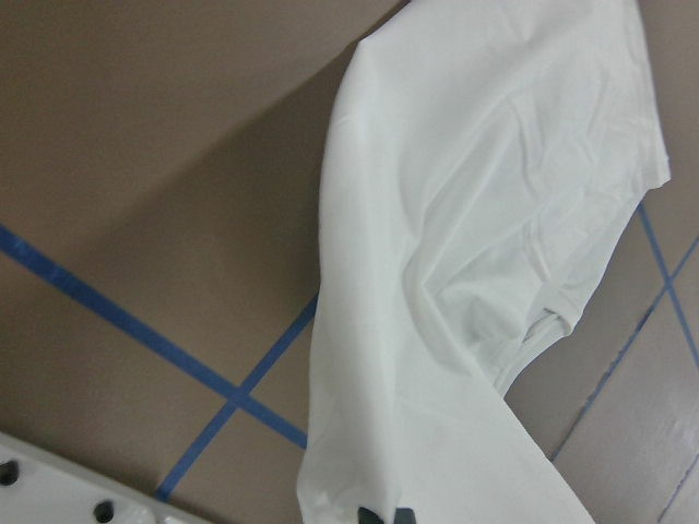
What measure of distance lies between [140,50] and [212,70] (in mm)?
38

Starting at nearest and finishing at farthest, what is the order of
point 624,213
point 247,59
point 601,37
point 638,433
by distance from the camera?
point 247,59, point 601,37, point 624,213, point 638,433

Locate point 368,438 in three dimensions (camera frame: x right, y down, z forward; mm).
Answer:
(7, 64, 188)

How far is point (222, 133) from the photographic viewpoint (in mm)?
292

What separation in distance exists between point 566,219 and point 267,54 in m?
0.322

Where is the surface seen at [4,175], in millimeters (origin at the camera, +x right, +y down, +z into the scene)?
(-165, -43, 242)

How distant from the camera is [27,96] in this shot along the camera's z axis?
24.0cm

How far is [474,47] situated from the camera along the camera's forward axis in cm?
36.7

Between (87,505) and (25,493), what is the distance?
0.110 feet

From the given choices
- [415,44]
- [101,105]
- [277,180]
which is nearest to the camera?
[101,105]

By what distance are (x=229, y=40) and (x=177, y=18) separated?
29 millimetres

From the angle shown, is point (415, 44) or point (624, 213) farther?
point (624, 213)

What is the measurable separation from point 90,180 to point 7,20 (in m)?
0.078

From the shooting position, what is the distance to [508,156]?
412mm

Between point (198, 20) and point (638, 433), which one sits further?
point (638, 433)

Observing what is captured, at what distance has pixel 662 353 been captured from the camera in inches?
26.38

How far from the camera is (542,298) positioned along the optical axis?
1.590 ft

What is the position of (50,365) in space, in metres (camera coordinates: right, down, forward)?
(-0.160, 0.054, 0.272)

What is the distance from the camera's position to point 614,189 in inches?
19.88

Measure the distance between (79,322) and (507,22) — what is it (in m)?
0.353

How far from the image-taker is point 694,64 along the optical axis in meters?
0.534

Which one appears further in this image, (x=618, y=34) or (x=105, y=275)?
(x=618, y=34)

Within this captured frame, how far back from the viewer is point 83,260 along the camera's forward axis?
269 mm
